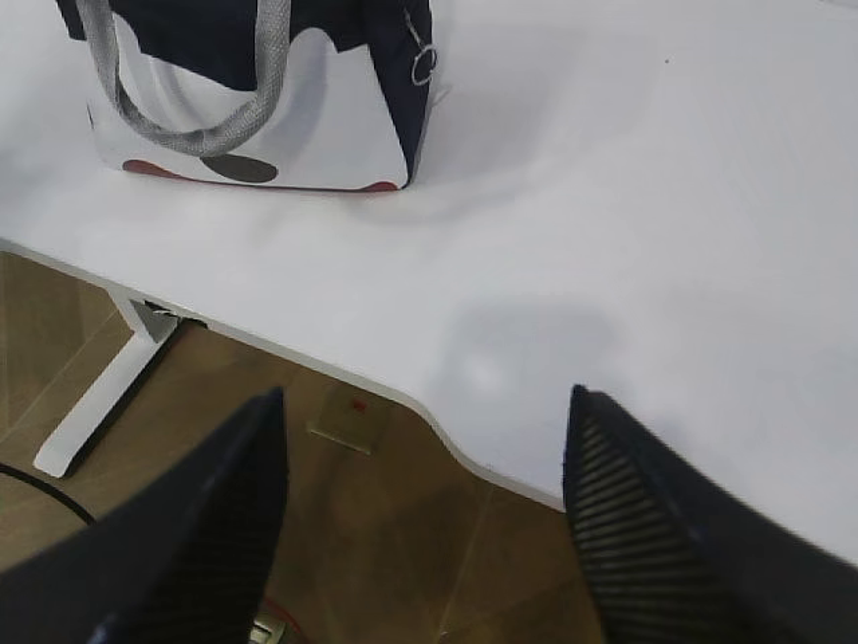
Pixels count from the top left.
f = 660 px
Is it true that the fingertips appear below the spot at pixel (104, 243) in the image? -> yes
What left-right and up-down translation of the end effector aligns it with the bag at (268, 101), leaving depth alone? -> left by 7.9 centimeters, up by 2.2 centimeters
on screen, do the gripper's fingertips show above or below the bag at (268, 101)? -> below
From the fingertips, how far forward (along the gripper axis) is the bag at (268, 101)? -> 26.8 centimeters
